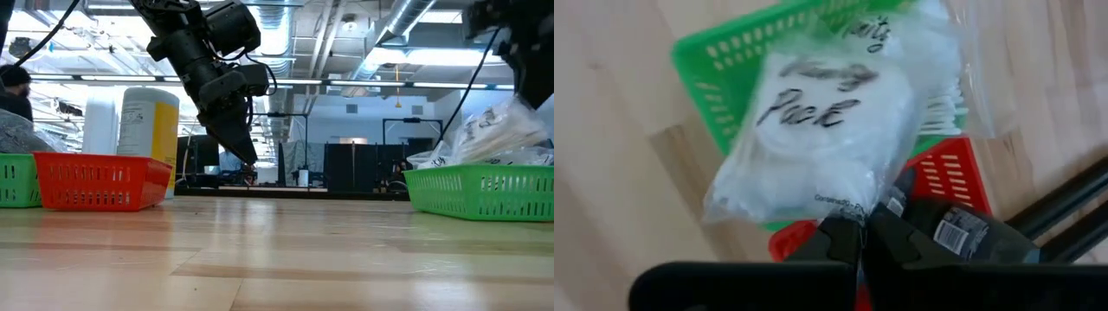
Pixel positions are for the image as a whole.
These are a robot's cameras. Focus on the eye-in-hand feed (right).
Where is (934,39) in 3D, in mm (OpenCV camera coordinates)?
(61, -70, 165)

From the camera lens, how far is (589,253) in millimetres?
185

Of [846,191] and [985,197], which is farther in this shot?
[985,197]

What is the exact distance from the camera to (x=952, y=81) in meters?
0.17

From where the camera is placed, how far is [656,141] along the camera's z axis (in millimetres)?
190

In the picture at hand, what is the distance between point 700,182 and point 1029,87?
320 millimetres

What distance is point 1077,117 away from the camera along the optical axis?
1.012ft

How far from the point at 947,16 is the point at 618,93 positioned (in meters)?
0.21

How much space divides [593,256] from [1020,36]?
400mm

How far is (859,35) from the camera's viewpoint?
15.9 centimetres

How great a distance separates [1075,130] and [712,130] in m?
0.37

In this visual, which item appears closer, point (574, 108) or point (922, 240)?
point (922, 240)

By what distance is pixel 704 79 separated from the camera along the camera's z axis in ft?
0.50

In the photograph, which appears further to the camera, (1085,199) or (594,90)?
(1085,199)

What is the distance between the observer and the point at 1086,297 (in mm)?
36

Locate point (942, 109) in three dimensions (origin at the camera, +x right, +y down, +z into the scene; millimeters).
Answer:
(70, -30, 176)

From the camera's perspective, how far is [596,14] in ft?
0.56
